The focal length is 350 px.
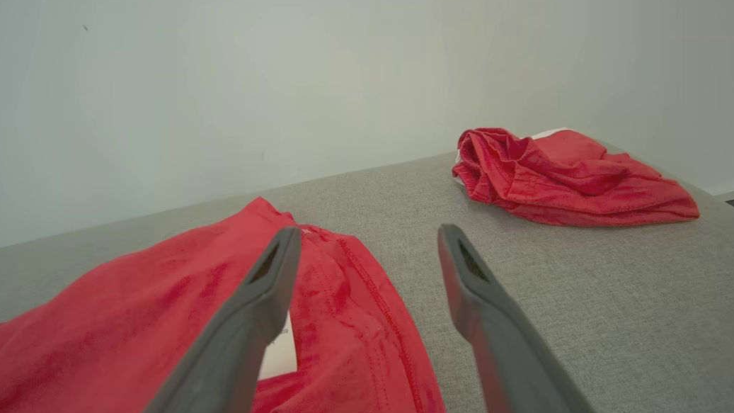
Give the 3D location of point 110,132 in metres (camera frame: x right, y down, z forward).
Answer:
(-0.419, -0.120, 0.579)

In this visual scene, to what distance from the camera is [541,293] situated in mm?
217

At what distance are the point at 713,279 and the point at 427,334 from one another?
7.39 inches

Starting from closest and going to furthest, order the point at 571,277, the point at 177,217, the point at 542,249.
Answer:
the point at 571,277, the point at 542,249, the point at 177,217

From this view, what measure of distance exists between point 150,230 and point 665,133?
83.7 cm

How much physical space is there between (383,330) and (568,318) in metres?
0.111

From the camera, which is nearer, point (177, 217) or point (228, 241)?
point (228, 241)

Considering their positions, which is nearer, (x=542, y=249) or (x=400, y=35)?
(x=542, y=249)

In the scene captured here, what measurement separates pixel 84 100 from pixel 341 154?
1.345 feet

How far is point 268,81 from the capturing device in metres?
0.555

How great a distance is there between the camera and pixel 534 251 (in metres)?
0.251

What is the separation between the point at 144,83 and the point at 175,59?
66 millimetres

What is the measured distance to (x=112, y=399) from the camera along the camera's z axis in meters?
0.184

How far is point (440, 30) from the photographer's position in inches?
20.82

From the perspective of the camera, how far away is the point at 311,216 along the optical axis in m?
0.356

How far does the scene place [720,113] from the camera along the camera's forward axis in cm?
59.4

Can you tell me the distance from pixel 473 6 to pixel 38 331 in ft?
1.968

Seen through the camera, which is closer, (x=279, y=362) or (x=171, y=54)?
(x=279, y=362)

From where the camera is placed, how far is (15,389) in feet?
0.597

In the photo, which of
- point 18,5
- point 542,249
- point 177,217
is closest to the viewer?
point 542,249

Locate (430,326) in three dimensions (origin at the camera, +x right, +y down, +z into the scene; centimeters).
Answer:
(4.0, 7.4, 20.8)

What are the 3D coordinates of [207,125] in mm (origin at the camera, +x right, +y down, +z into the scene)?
(-259, -132, 580)

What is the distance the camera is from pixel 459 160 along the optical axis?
36.6cm
